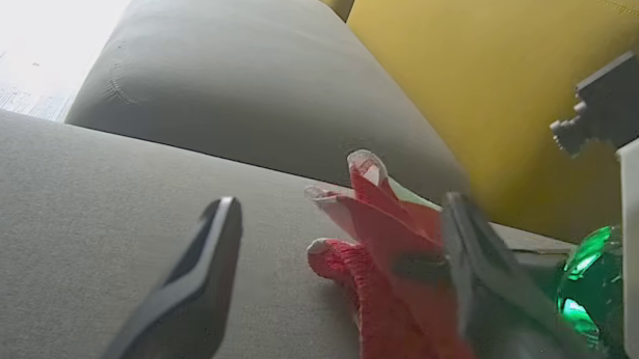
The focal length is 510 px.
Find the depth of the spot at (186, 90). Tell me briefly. Roughly 62.5 cm from the viewpoint.
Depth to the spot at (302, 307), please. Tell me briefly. Roughly 32.9 cm.
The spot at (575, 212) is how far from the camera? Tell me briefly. Maybe 71.7 cm.
